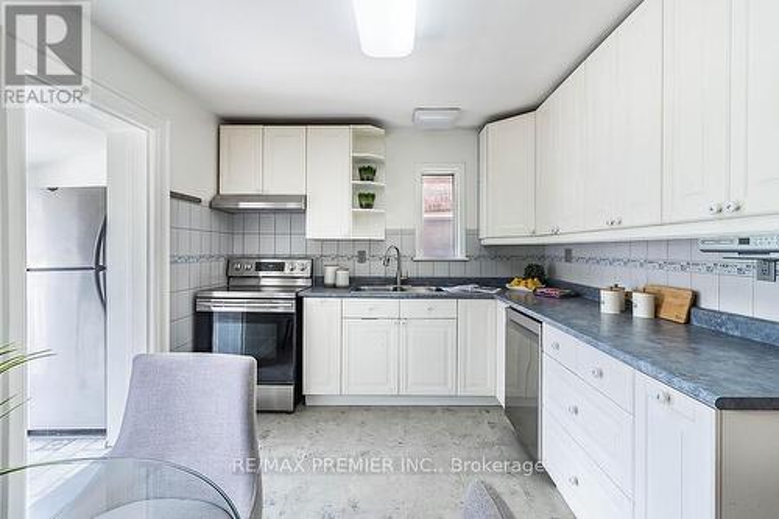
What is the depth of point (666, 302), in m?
1.999
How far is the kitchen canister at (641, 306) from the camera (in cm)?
207.8
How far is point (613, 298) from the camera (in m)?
2.281
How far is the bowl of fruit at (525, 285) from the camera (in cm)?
341.6
